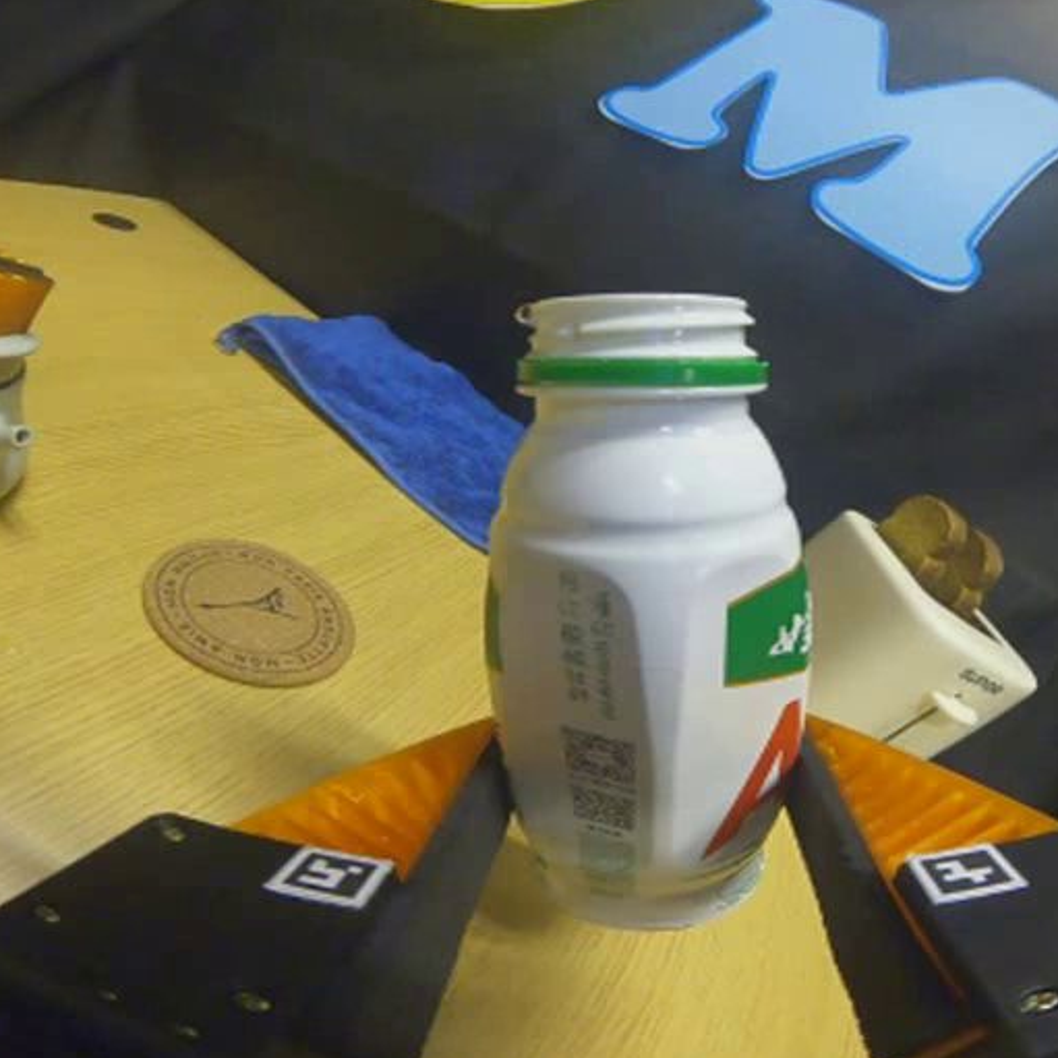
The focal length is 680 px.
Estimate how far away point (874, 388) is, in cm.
47.8
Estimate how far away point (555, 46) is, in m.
0.454
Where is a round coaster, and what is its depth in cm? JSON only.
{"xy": [249, 613], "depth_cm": 21.2}
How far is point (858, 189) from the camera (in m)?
0.438
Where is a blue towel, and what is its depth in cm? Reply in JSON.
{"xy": [404, 406], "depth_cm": 39.5}
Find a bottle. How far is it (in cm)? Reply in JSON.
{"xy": [644, 593], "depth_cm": 9.3}
